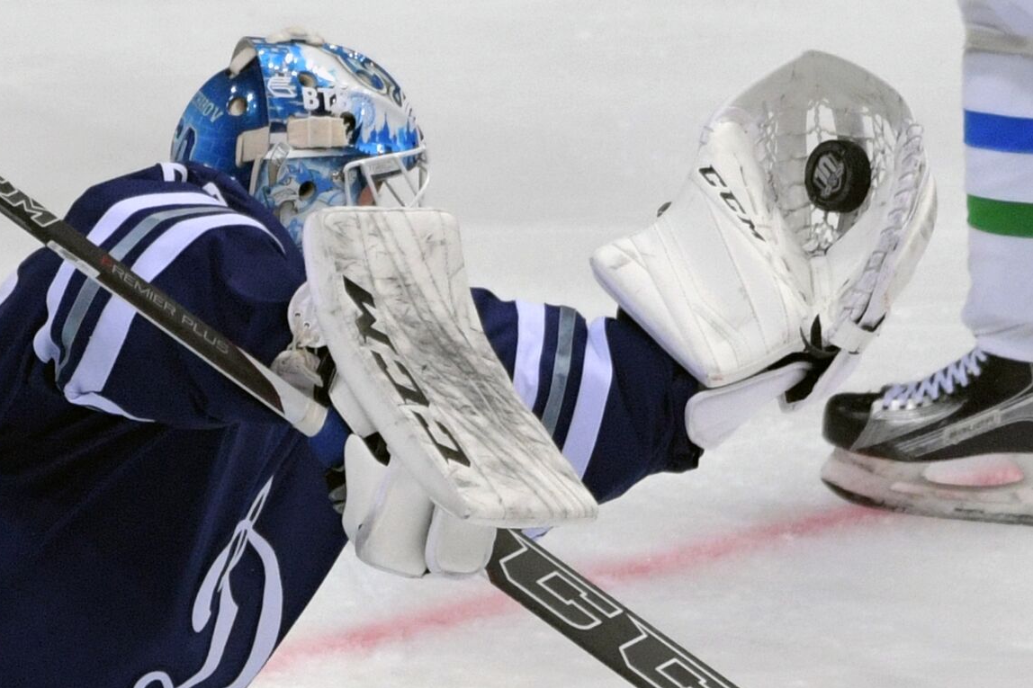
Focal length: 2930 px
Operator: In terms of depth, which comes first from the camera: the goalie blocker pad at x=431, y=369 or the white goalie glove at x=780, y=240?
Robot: When the goalie blocker pad at x=431, y=369 and the white goalie glove at x=780, y=240 are compared by distance to the camera, the closer is the goalie blocker pad.
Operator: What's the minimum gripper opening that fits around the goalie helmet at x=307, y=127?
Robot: The true width of the goalie helmet at x=307, y=127 is 0.27 meters.
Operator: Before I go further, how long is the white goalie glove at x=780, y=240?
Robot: At full length, the white goalie glove at x=780, y=240 measures close to 0.43 meters.
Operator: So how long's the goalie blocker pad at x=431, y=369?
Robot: The maximum extent of the goalie blocker pad at x=431, y=369 is roughly 0.32 meters.
